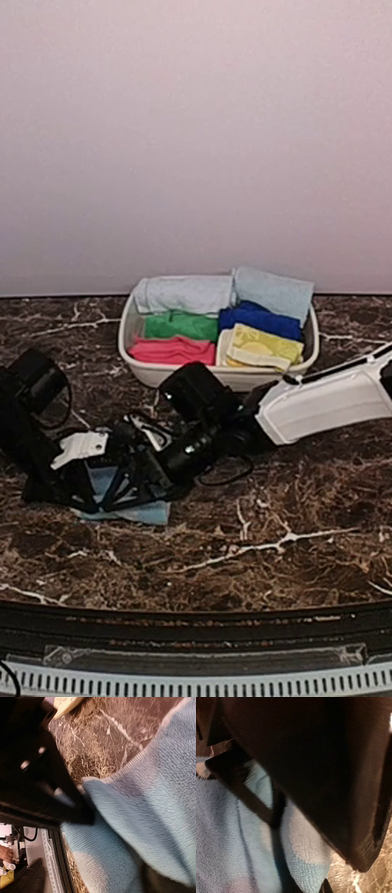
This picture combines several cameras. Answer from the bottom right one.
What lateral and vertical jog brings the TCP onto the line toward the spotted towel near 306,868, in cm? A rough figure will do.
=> Left 1 cm; up 2 cm
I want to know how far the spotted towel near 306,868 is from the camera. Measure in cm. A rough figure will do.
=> Approx. 8 cm
